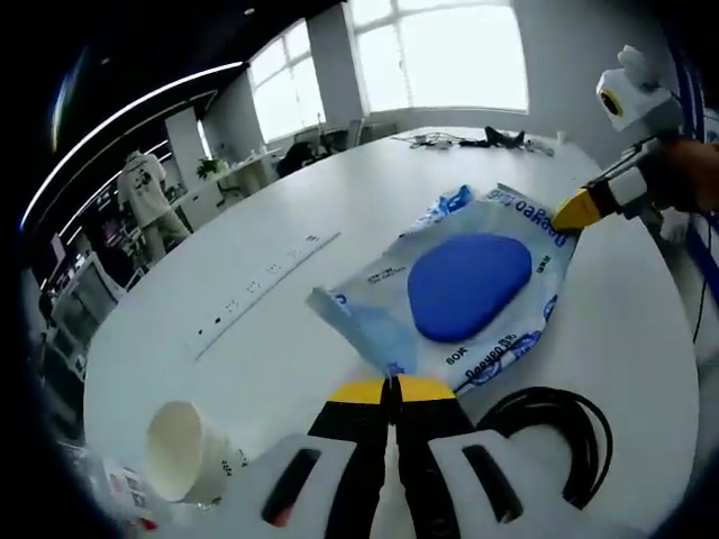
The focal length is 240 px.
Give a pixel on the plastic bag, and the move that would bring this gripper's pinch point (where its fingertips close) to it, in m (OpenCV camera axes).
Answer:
(472, 286), offset (0.063, -0.044, 0.028)

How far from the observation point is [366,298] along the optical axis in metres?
0.164

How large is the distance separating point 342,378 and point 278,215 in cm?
44.5

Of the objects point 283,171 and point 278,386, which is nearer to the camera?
point 278,386

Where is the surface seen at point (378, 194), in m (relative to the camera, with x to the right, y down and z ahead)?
(-0.010, -0.172, 0.476)

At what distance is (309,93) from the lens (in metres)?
2.386

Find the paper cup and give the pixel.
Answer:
(181, 448)

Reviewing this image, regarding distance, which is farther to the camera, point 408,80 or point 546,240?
point 408,80

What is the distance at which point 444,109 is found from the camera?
69.87 inches

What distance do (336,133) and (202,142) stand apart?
12.673 ft

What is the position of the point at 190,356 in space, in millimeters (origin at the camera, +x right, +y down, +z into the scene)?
(-244, 100, 215)

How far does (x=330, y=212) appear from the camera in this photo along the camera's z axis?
44.6 centimetres

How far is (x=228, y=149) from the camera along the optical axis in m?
3.981

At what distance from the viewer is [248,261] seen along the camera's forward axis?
0.364 m

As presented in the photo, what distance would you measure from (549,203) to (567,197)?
0.277 ft

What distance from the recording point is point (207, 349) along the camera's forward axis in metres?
0.222

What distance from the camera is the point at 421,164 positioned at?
62.3cm

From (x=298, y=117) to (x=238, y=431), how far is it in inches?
146.60

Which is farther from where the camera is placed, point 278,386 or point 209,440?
point 278,386
